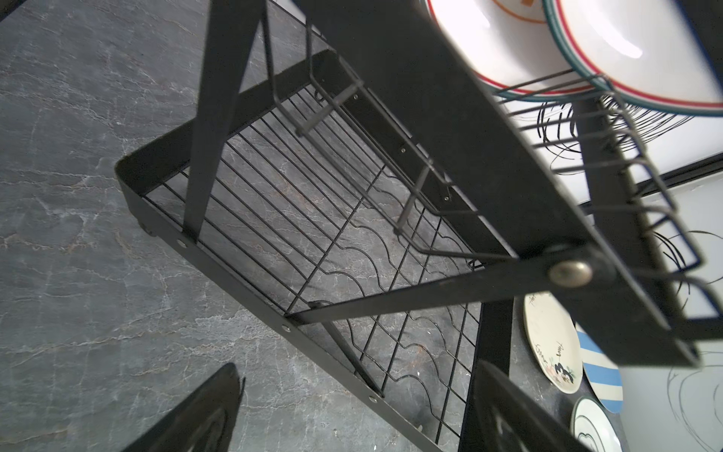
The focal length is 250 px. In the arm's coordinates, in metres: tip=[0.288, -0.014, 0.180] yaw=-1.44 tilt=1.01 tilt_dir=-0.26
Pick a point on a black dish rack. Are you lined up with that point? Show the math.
Black dish rack: at (365, 225)
Spot straight below the gripper: (254, 363)
Gap right in the picture ~ 0.118 m
Gap up in the picture ~ 0.157 m
Picture right, in the arm's axes = (cos(yaw), sin(yaw)) = (cos(-1.44), sin(-1.44)) = (0.130, -0.991)
Picture up, in the arm's axes = (-sin(yaw), cos(yaw)) = (0.991, 0.130)
Move = gap right * picture right + gap up * picture up = 0.118 * (0.130, -0.991) + 0.157 * (0.991, 0.130) = (0.171, -0.097) m
Target = tip + move = (0.288, -0.014) + (0.171, -0.097) = (0.459, -0.111) m
Distance to move = sqrt(0.171**2 + (-0.097)**2) = 0.197 m
Lined up (within 0.02 m)? 0.197 >= 0.02, so no
